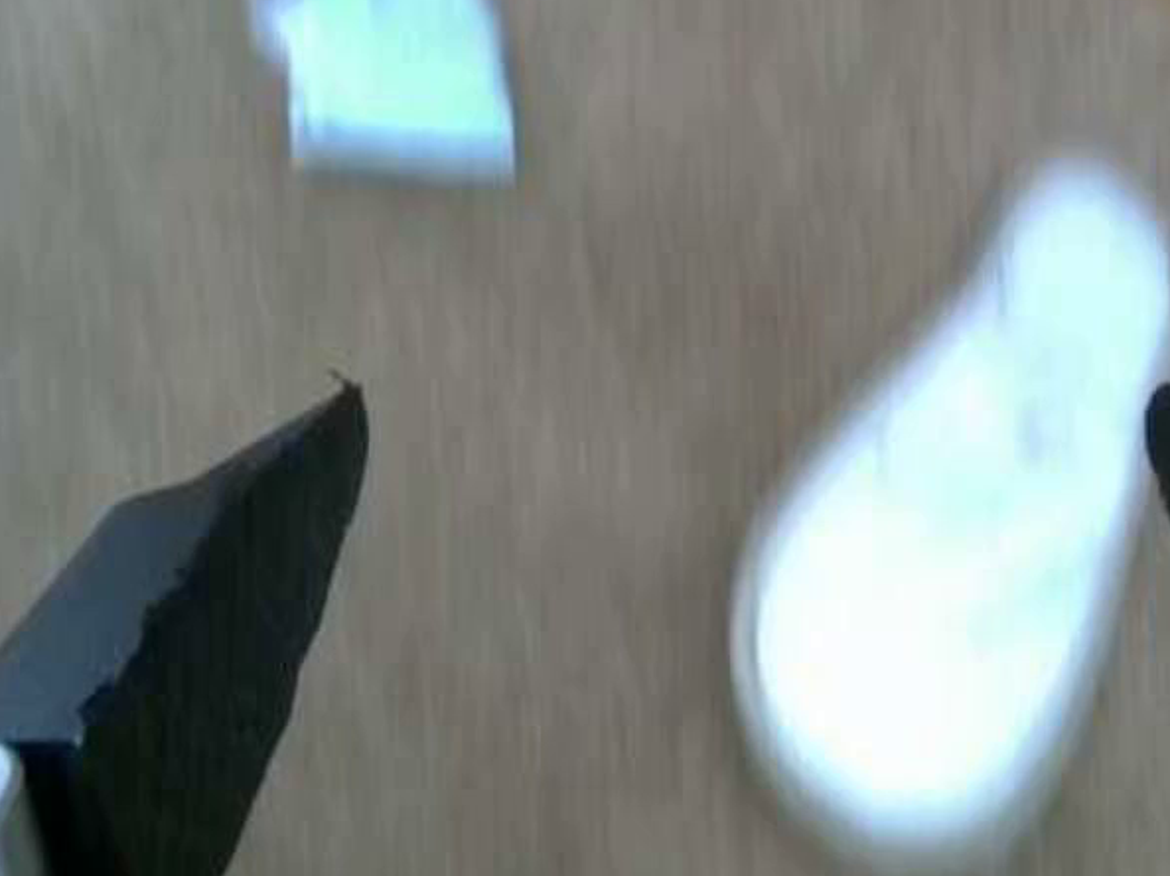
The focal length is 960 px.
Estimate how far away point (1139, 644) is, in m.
0.386
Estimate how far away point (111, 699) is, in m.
0.074
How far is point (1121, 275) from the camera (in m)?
0.436
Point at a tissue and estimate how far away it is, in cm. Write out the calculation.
Location: (399, 64)
Edges: (256, 36), (490, 0)
Span in pixels = √((490 − 256)² + (36 − 0)²) = 237 px
Physical span ≈ 10.6 cm
Depth = focal length × physical span ÷ span in pixels = 960 × 10.6 ÷ 237 = 42.9 cm
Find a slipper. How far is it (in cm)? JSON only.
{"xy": [959, 624], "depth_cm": 35.6}
